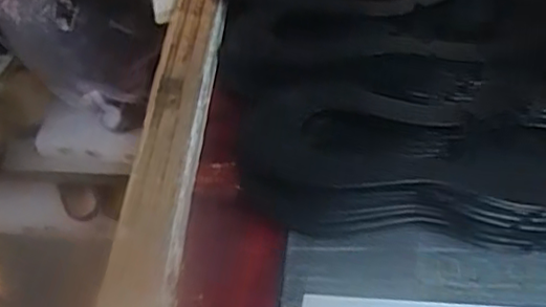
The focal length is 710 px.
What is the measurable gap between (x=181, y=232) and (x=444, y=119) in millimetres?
169

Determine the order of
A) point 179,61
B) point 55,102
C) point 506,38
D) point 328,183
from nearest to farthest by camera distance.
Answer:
point 328,183
point 506,38
point 179,61
point 55,102

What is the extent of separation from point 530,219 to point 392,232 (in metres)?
0.076

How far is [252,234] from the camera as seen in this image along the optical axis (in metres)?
0.417

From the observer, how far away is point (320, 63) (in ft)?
1.464

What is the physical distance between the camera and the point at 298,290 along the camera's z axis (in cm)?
39.6

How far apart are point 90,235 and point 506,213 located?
1119mm

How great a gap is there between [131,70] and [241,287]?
2.528ft

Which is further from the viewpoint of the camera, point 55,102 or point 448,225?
point 55,102

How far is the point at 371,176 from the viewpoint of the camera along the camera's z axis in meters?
0.388

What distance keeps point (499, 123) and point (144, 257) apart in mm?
223

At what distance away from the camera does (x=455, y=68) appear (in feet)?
1.446

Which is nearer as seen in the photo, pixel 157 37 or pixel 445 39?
pixel 445 39

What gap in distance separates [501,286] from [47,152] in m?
1.077

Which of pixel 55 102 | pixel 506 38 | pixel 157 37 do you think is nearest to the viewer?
pixel 506 38

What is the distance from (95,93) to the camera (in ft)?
3.946

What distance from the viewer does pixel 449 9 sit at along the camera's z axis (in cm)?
47.9

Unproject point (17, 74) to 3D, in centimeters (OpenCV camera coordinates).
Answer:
(-46.5, -14.3, 129.5)

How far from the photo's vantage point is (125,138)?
50.31 inches

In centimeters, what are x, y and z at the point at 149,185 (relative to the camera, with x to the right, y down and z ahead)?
(-7.5, 2.0, 43.0)

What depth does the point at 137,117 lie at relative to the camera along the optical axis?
1.228 m

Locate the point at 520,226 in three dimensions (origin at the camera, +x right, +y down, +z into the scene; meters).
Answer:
(0.136, 0.040, 0.388)
